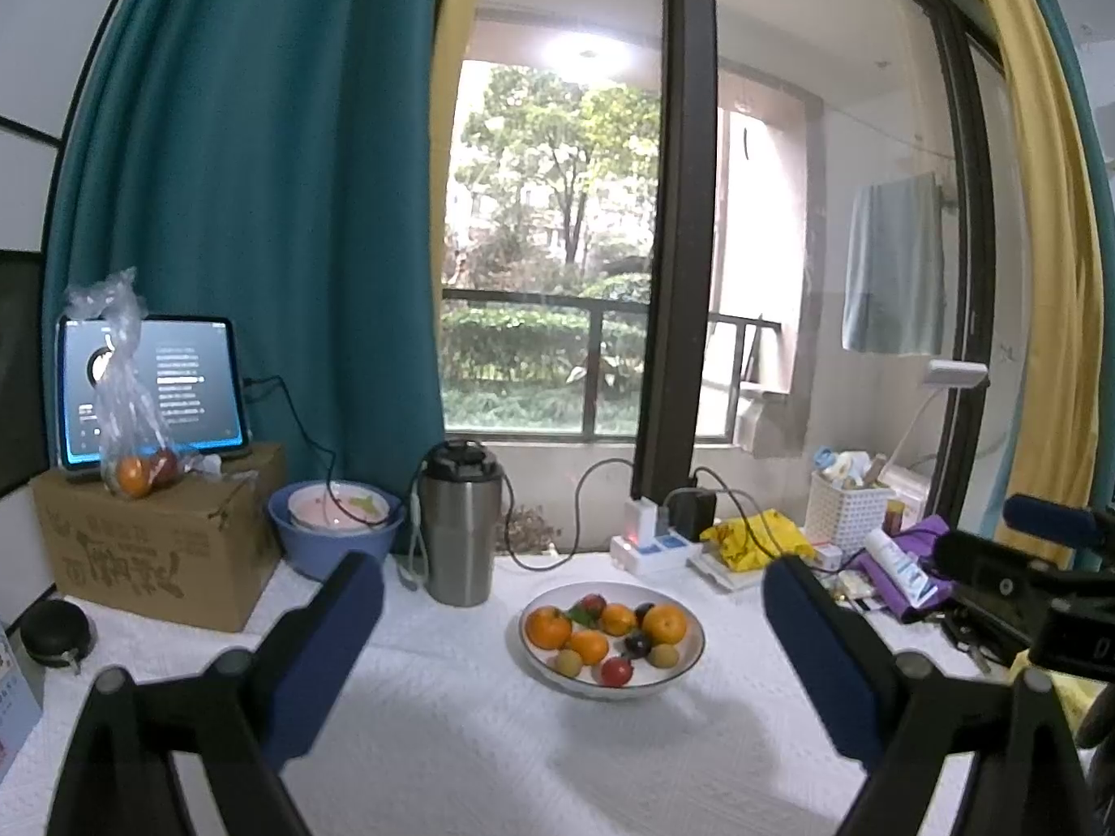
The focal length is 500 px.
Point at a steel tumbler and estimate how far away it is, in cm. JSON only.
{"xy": [460, 533], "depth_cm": 48.5}
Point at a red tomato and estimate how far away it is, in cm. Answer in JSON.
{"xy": [615, 671], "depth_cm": 38.6}
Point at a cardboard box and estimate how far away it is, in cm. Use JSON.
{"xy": [160, 542], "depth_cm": 32.8}
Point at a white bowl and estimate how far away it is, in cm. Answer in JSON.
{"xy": [687, 667], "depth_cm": 40.1}
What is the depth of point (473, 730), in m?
0.328
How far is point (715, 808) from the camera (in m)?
0.259
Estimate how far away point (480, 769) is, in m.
0.290
